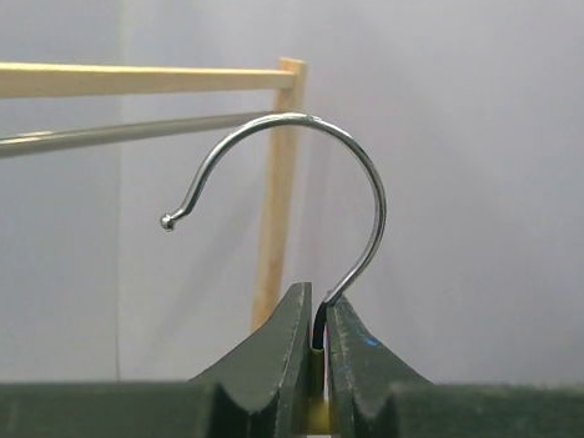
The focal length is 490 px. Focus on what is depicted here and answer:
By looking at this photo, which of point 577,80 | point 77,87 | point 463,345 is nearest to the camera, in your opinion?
point 77,87

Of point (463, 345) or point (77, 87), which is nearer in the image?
point (77, 87)

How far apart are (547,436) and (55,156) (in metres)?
0.659

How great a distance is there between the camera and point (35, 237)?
0.618 meters

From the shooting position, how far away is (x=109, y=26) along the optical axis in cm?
61.5

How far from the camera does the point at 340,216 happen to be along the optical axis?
1.743 ft

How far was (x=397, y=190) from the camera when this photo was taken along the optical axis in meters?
0.491

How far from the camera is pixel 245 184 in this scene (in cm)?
59.2

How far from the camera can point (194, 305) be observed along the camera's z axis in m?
0.690

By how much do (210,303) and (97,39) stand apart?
1.176 feet

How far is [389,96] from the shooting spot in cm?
47.1

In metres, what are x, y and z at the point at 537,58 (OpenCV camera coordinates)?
(0.206, -0.135, 0.402)

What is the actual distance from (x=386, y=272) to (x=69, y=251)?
1.389 ft

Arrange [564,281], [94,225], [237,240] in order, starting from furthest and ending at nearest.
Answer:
1. [94,225]
2. [237,240]
3. [564,281]

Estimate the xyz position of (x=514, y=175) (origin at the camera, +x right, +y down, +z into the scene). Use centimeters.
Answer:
(20.2, -4.0, 43.3)

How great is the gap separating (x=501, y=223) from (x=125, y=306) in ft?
1.861

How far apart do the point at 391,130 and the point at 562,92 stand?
153 millimetres

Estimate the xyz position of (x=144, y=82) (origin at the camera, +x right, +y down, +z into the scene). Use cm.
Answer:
(-7.1, -6.6, 24.5)

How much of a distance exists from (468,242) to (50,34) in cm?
49.9

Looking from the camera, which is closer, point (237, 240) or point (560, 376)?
point (560, 376)

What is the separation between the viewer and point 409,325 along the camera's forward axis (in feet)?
1.717

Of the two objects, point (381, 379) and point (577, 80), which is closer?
point (381, 379)

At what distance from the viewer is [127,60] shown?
2.073 feet
